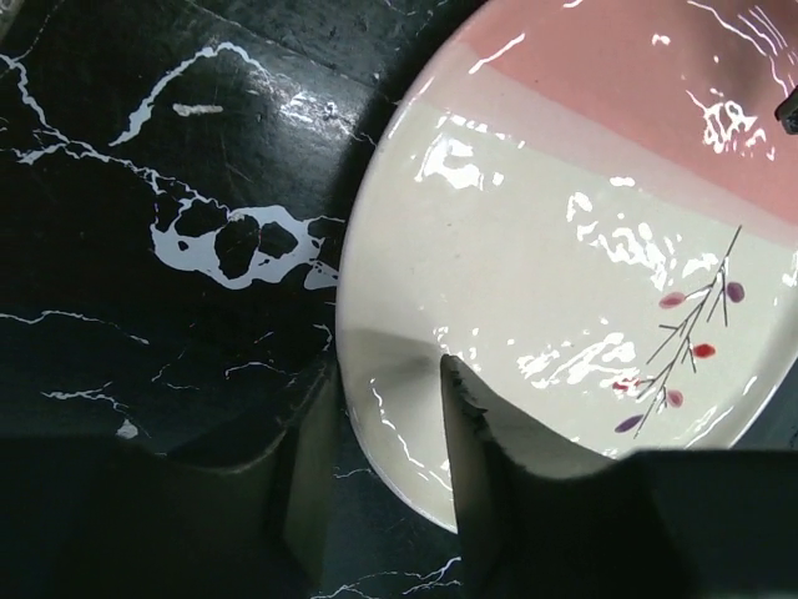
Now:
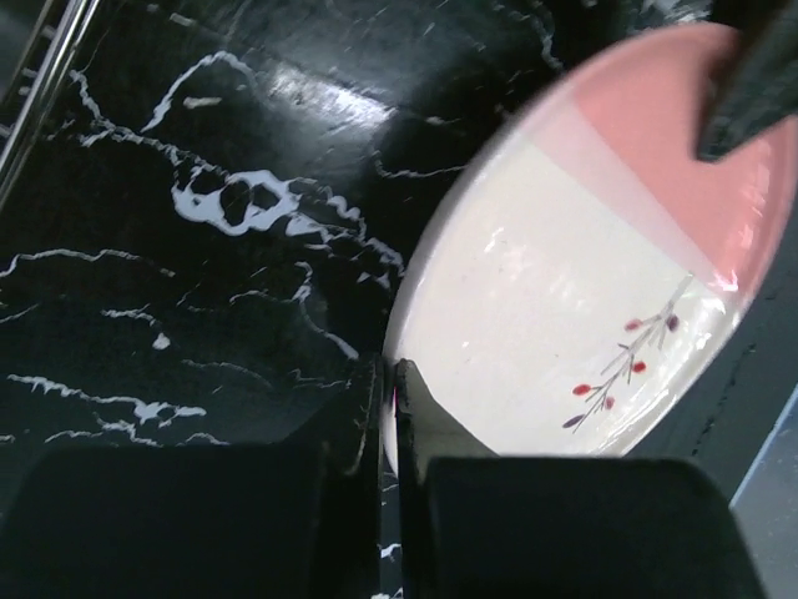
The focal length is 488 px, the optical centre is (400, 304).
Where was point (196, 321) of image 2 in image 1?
[176, 402]
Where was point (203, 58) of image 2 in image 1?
[201, 50]
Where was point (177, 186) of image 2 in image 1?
[156, 225]
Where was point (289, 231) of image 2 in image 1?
[307, 285]
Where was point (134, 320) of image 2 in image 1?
[89, 402]
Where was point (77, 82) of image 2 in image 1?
[15, 72]
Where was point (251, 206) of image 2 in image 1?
[257, 253]
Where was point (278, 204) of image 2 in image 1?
[294, 250]
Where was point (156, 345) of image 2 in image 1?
[120, 434]
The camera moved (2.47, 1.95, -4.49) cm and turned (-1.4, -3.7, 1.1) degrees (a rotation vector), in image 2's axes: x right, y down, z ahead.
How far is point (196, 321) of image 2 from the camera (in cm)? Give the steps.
In image 1: (176, 402)
Lens distortion: small
Without the rotation = (176, 402) rotated by (1.4, 3.7, -1.1) degrees = (216, 391)
Shift in y = 391 - 321 = 70 px
Pixels from centre = 391 - 304 = 87 px
Depth = (focal length * move down - pixels from centre * move ahead) / shift = (488 * 1.95 - 87 * (-4.49)) / 70 = (951.6 - (-390.63)) / 70 = 1342.23 / 70 = 19.2 cm
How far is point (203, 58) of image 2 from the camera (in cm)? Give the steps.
In image 1: (201, 50)
Lens distortion: small
Without the rotation = (201, 50) rotated by (1.4, 3.7, -1.1) degrees = (230, 45)
Shift in x = 230 - 203 = 27 px
Pixels from centre = 230 - 400 = -170 px
Depth = (focal length * move right - pixels from centre * move ahead) / shift = (488 * 2.47 - (-170) * (-4.49)) / 27 = (1205.36 - 763.3) / 27 = 442.06 / 27 = 16.4 cm
